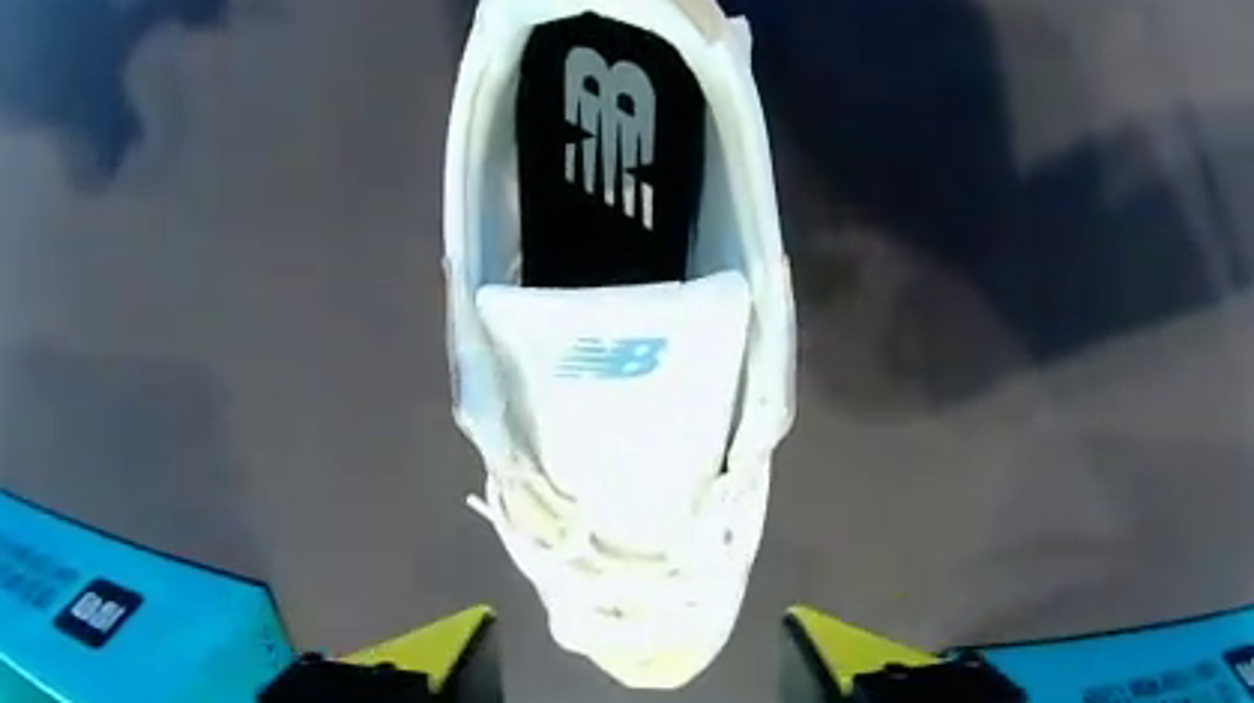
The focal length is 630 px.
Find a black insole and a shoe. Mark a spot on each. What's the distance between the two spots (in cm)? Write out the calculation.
Black insole: pixel (612, 112), depth: about 18.9 cm
Shoe: pixel (612, 231), depth: about 20.5 cm
Gap across the image: about 3.6 cm
Depth gap = 20.5 - 18.9 = 1.6 cm
Distance = sqrt(gap across the image^2 + depth gap^2) = sqrt(3.6^2 + 1.6^2) = 3.9 cm
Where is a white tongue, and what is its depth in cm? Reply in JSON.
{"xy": [627, 375], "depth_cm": 15.6}
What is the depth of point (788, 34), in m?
0.213
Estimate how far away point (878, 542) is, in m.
0.290
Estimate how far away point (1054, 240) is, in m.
0.233
